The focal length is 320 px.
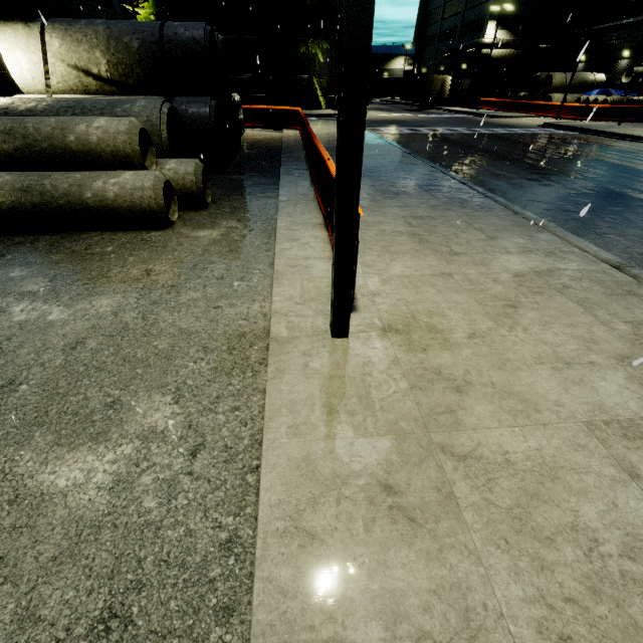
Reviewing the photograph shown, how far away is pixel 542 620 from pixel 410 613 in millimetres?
649

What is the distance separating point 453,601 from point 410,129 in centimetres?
2680

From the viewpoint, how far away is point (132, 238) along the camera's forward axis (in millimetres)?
5824

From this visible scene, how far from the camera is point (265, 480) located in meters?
2.14

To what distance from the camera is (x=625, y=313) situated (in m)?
3.79

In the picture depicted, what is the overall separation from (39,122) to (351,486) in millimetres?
7749

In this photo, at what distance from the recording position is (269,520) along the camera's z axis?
6.37 ft

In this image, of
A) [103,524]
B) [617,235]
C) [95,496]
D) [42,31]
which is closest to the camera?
[103,524]

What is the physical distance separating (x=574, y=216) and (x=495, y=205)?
6.59 ft

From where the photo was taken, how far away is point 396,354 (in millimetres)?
3170

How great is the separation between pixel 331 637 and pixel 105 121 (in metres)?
7.68

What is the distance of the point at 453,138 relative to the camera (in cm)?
1911

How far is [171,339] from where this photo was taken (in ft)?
11.6

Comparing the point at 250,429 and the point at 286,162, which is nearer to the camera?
the point at 250,429

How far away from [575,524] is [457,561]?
0.80 metres

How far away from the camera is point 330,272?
14.9ft

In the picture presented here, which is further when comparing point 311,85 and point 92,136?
point 311,85

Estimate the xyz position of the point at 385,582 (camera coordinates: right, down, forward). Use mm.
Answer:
(339, 1385, 1708)

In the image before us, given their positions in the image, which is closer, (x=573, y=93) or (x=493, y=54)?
(x=573, y=93)

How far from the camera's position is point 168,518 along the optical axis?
6.81ft

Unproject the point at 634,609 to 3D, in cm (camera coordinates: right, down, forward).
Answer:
(159, 146, 163)

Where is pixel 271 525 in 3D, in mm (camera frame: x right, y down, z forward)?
(-297, 1221, 1920)

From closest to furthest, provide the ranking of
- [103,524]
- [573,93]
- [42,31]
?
1. [103,524]
2. [42,31]
3. [573,93]
